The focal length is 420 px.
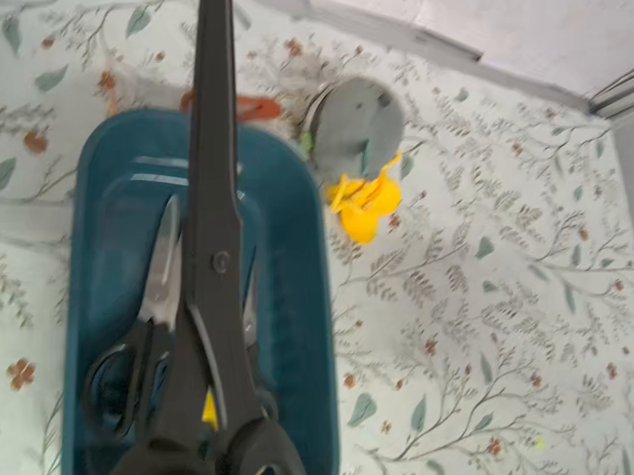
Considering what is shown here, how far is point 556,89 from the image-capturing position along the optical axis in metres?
0.65

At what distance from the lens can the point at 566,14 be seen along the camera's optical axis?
55.7 cm

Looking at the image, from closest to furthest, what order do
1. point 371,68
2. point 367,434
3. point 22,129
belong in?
1. point 22,129
2. point 367,434
3. point 371,68

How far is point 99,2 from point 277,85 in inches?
6.15

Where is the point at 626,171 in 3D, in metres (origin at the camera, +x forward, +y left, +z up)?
(0.645, -0.377, 0.072)

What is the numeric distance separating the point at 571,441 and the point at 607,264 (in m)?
0.21

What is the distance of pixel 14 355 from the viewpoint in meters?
0.22

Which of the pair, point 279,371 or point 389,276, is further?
point 389,276

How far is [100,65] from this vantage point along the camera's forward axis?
0.993 ft

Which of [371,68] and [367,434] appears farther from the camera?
[371,68]

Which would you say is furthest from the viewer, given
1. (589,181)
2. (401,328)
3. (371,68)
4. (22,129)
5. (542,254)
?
(589,181)

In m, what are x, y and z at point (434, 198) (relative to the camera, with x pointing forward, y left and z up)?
(0.454, -0.108, 0.034)

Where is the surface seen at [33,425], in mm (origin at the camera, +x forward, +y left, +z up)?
(216, 171, -106)

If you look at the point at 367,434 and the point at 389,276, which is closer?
the point at 367,434

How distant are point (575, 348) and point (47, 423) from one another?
1.672ft

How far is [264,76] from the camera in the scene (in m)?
0.38

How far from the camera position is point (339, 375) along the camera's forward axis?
34.3cm

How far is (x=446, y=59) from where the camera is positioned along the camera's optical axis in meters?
0.54

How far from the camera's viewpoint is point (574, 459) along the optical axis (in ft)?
1.50

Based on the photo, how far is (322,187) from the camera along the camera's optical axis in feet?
1.25

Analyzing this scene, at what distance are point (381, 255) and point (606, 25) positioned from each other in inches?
15.18

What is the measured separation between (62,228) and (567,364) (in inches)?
19.58

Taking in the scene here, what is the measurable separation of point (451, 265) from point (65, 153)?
1.158ft
